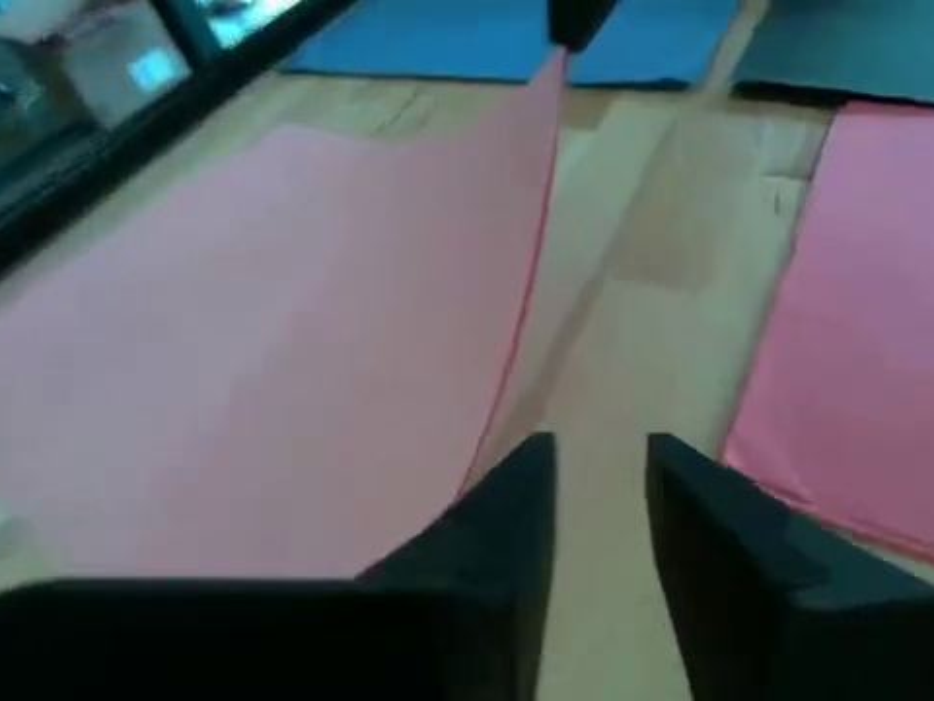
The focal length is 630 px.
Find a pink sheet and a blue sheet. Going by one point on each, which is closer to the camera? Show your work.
Pink sheet: at (215, 402), depth ≈ 25.9 cm
Blue sheet: at (473, 39), depth ≈ 45.0 cm
Depths: 25.9 < 45.0
Closer to the camera: pink sheet
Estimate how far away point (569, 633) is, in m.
0.178
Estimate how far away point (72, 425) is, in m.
0.263
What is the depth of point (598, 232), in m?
0.287
